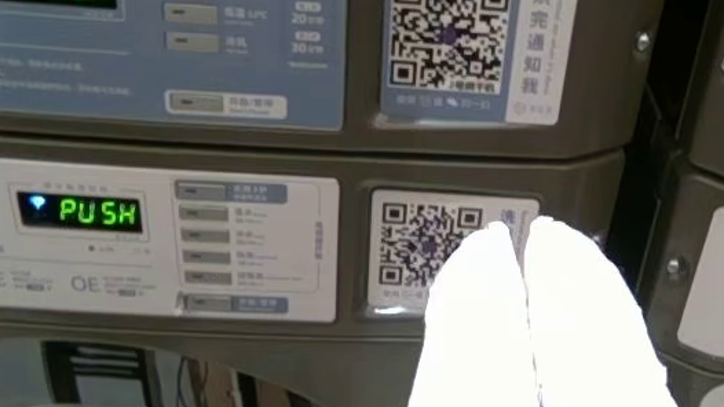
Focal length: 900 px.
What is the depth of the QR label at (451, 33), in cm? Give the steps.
Actual size ≈ 6.2 cm
Edges: (391, 29), (508, 38)
Apparent size = √((508 - 391)² + (38 - 29)²) = 117 px
Distance from the camera = focal length · actual size / apparent size = 900 · 6.2 / 117 = 47.7 cm
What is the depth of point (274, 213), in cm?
53.4
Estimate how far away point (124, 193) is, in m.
0.52
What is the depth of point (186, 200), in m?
0.53
